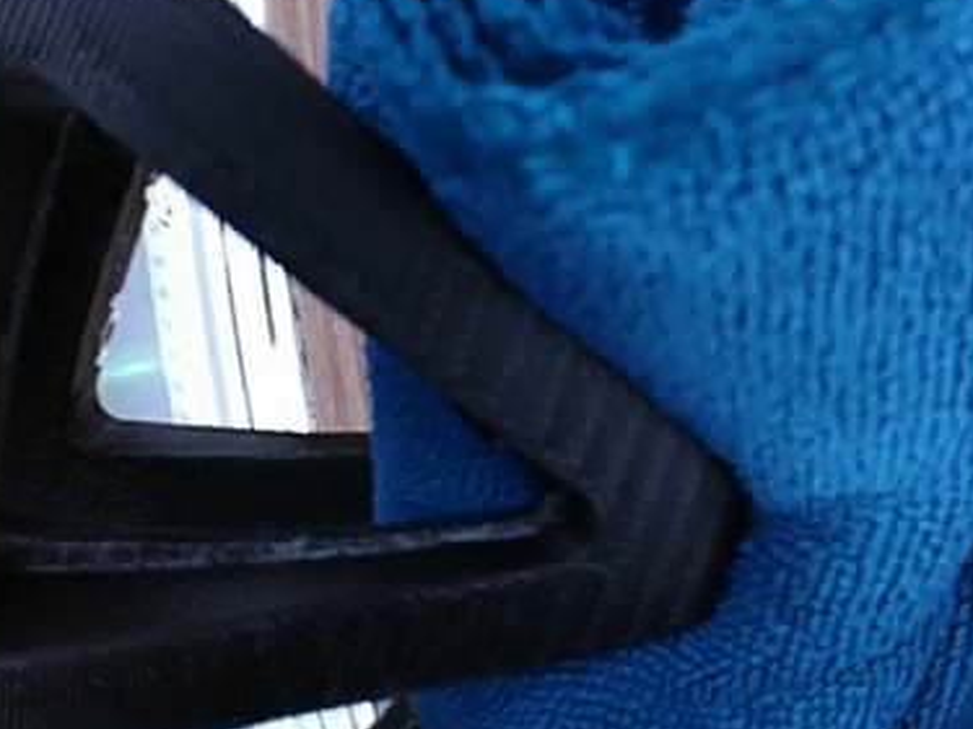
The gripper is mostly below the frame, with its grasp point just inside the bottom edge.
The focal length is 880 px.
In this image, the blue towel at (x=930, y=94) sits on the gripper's right.
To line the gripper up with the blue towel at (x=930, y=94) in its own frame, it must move 7.5 cm up.
